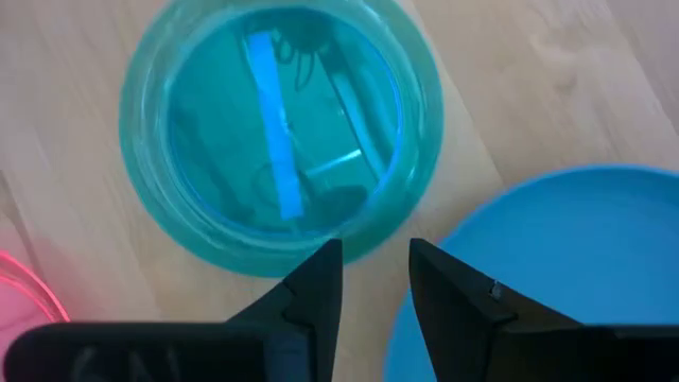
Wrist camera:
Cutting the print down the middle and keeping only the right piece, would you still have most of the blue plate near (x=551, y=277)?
Yes

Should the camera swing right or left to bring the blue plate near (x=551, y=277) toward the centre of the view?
Right

